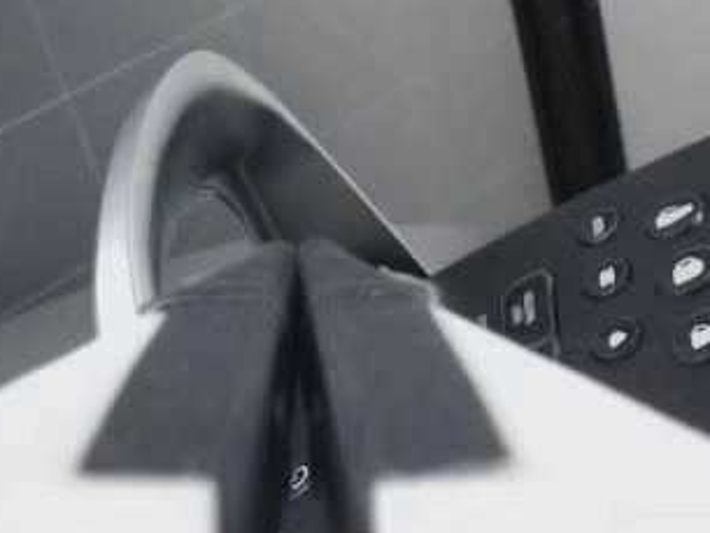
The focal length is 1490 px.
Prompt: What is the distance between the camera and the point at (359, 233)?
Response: Approximately 27.5 centimeters

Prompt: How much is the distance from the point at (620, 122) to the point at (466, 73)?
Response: Approximately 5.1 centimeters

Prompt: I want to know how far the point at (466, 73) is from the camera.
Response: Approximately 44.4 centimeters

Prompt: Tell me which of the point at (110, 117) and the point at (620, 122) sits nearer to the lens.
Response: The point at (110, 117)

